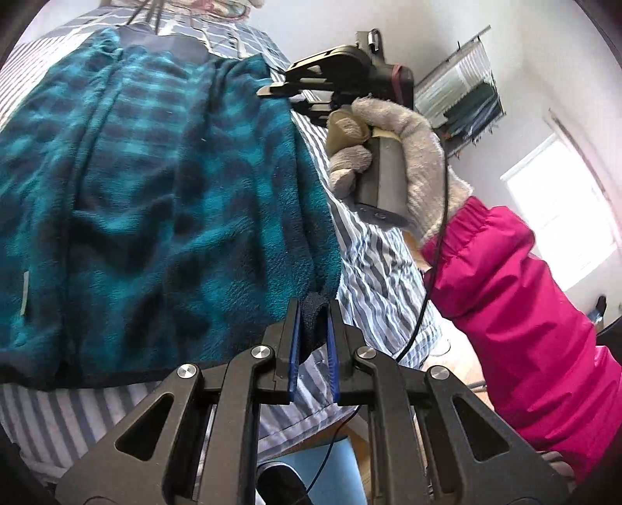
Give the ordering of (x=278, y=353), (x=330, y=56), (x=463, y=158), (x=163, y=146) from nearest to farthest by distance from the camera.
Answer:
(x=278, y=353) → (x=330, y=56) → (x=163, y=146) → (x=463, y=158)

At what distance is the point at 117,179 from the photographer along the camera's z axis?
13.4 cm

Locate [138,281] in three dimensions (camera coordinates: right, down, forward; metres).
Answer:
(-0.106, 0.021, 0.118)

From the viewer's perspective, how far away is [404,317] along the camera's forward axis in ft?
1.09

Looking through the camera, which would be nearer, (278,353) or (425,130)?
(278,353)

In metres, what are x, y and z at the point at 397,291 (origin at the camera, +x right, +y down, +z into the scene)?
(0.134, 0.070, 0.353)

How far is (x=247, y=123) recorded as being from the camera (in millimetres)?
221

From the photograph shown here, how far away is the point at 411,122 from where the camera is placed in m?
0.13

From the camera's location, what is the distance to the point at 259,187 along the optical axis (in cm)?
18.4

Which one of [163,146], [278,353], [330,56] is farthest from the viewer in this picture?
[163,146]

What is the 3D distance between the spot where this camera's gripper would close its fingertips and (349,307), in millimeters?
159

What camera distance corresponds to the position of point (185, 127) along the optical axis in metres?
0.20

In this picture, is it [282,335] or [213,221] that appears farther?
[213,221]

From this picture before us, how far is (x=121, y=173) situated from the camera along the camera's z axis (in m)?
0.14

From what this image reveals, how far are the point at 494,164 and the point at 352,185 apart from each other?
13.094 ft

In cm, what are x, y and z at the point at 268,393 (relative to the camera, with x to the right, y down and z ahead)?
(-1.4, 4.6, 6.5)

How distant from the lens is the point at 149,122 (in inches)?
6.94

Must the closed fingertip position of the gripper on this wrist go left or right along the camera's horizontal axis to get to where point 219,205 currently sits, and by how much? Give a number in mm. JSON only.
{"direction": "left", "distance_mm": 71}

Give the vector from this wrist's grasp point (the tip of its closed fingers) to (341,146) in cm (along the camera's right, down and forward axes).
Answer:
(2.2, -10.7, 2.8)

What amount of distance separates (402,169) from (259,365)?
0.14m

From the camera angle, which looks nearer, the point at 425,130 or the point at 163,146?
the point at 425,130

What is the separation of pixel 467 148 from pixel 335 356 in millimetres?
4018

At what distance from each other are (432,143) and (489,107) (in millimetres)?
2924

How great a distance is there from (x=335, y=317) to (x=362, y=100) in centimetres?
13.7

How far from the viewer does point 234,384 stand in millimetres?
61

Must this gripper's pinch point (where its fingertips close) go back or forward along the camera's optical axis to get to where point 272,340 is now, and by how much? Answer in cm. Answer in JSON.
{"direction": "back", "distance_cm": 4.4}

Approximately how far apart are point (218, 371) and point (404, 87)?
192 mm
